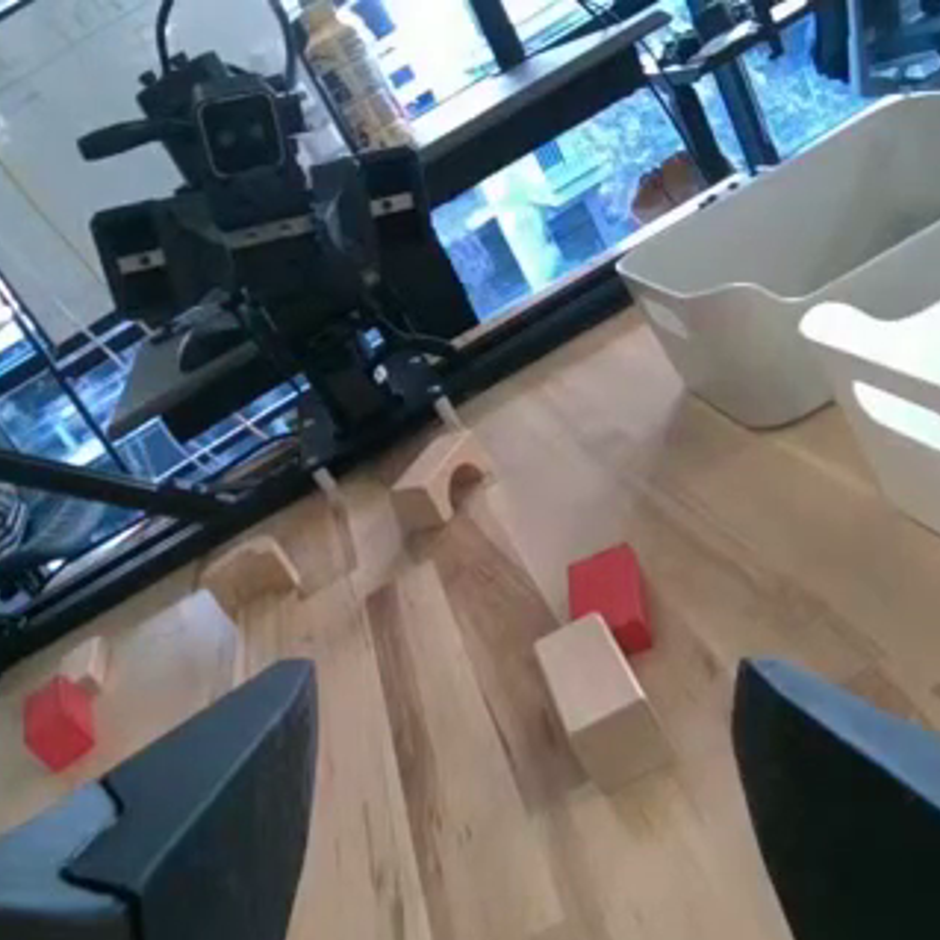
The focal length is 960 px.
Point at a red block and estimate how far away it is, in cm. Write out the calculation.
Pixel: (608, 576)
Endpoints: (570, 609), (642, 596)
Size in pixels = √((642 - 570)² + (609 - 596)²) = 73 px
Physical size ≈ 3.1 cm
Distance from the camera = focal length · physical size / size in pixels = 960 · 3.1 / 73 = 40.8 cm
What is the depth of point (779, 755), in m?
0.094
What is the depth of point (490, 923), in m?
0.309
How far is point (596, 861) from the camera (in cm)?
30.9
